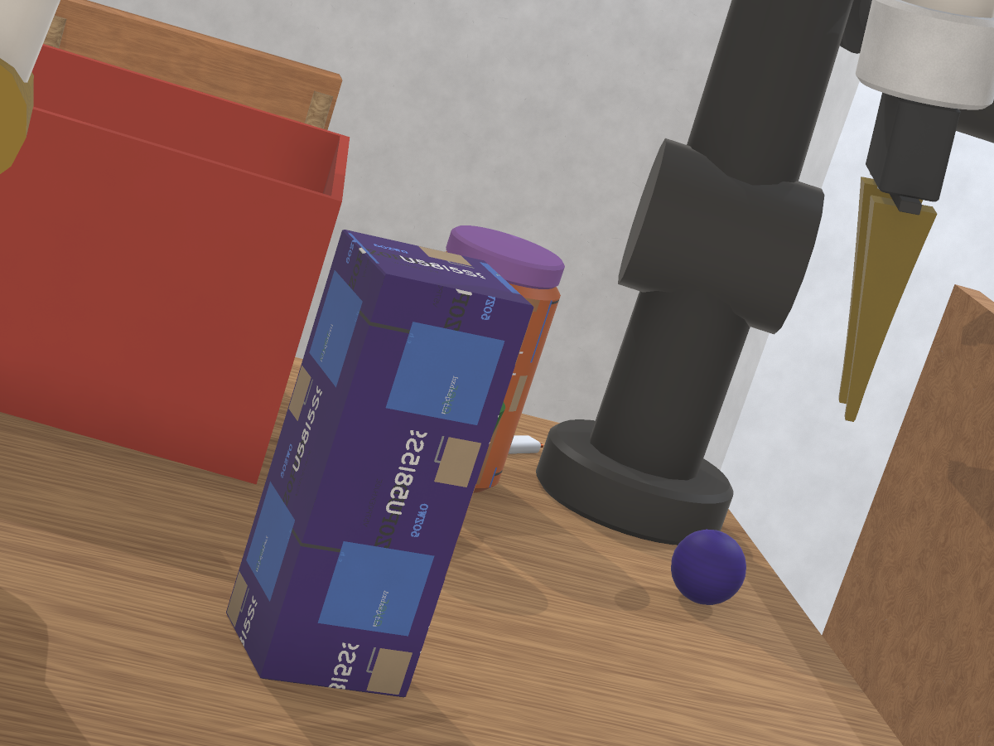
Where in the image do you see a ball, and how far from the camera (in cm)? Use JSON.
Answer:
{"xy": [708, 567], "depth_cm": 130.5}

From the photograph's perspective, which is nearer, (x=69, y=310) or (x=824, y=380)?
(x=69, y=310)

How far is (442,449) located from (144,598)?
170mm

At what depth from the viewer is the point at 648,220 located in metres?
1.37

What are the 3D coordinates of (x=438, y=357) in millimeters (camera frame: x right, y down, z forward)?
(-26, -7, 1012)

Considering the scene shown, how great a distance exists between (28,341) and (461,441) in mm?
336

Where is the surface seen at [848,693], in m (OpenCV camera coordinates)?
(0.195, 0.178, 1.264)

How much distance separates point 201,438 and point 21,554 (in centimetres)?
20.4

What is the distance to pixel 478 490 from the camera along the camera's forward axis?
4.562ft

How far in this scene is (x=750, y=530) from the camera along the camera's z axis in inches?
103.88

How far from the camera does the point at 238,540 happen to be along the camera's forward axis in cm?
119.7

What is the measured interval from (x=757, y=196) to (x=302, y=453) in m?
0.44

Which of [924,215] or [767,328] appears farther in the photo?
[767,328]

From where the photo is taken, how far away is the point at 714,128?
4.593 feet

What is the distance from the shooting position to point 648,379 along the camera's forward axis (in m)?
1.41

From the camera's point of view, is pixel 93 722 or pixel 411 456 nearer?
pixel 93 722

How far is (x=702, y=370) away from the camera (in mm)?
1408

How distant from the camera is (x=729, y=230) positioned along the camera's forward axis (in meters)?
1.37
